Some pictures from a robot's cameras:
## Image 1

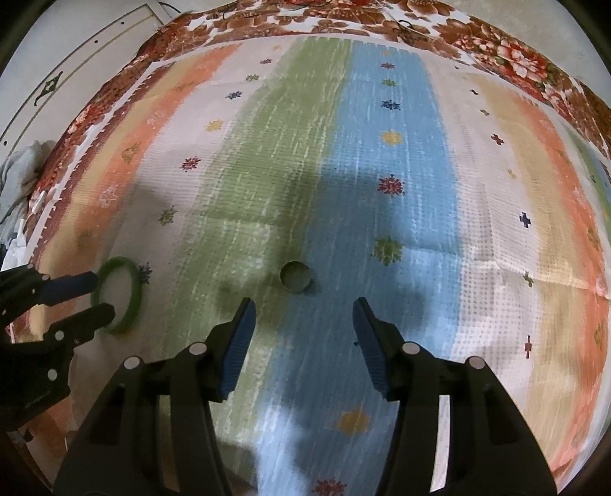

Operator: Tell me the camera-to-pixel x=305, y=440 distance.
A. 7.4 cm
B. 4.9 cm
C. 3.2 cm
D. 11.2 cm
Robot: D.
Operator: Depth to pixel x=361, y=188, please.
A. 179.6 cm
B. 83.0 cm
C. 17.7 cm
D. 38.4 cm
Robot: C.
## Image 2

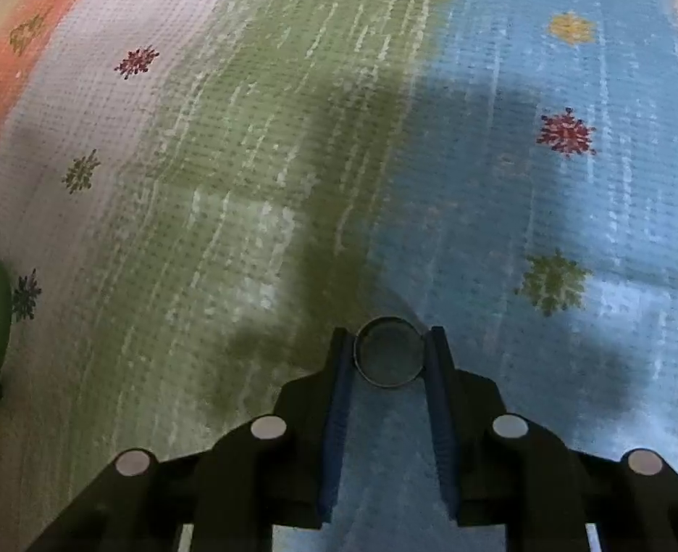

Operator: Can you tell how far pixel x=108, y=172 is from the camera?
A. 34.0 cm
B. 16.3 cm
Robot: B.
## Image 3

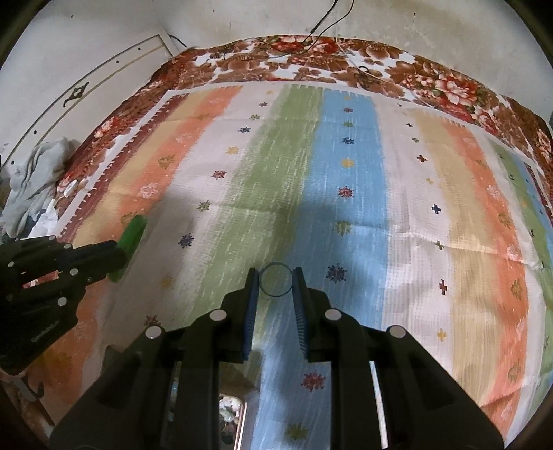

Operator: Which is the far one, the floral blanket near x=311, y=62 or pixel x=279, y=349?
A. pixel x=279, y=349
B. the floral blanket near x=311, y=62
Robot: B.
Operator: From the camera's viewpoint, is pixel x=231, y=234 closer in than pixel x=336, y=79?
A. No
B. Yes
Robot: B.
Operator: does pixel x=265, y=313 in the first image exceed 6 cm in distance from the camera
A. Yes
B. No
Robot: A.
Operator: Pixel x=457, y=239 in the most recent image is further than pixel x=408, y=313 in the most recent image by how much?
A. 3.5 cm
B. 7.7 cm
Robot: A.
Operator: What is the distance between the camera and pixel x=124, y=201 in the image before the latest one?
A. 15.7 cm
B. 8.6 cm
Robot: A.
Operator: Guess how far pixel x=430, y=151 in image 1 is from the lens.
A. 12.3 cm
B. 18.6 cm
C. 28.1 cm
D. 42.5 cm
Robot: B.
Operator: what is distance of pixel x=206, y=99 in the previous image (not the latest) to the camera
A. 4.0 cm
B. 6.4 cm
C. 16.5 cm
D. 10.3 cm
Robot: C.
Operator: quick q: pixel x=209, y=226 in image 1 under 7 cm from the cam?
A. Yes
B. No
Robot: B.
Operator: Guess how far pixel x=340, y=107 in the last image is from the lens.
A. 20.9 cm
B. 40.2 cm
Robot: B.
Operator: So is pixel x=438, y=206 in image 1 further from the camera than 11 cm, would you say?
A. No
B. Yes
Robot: B.
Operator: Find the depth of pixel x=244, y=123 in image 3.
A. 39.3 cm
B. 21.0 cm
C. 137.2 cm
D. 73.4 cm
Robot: A.
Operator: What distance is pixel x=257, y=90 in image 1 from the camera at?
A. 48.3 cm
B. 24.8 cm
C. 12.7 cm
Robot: B.
